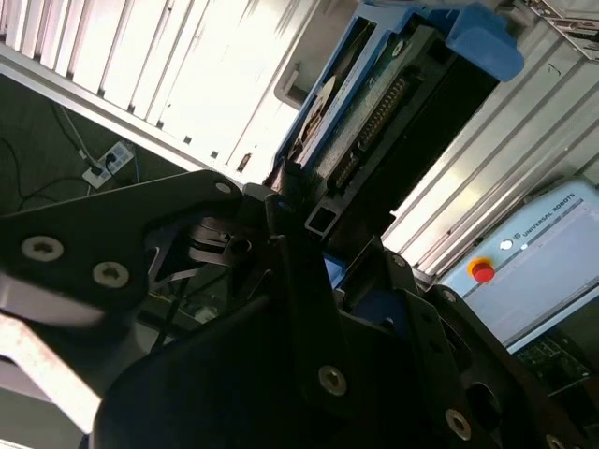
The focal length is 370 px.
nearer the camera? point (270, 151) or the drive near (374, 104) drive near (374, 104)
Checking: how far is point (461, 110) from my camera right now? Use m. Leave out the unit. 0.106
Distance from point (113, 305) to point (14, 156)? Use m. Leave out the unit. 1.756
